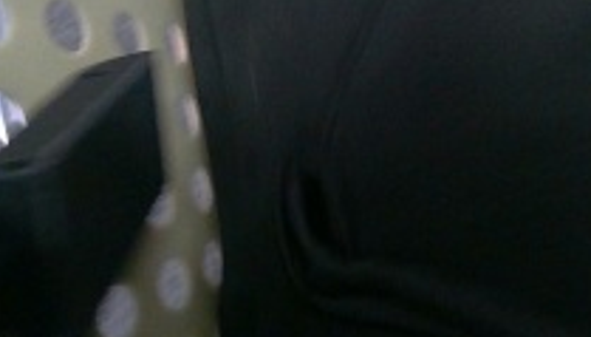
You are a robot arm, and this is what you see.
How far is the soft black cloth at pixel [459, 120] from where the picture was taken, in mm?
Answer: 118 mm
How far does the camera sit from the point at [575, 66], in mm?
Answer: 108 mm
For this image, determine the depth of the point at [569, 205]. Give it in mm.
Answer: 113 mm
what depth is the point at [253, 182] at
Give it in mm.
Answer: 131 mm
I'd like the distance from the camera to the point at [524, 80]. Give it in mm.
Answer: 112 mm
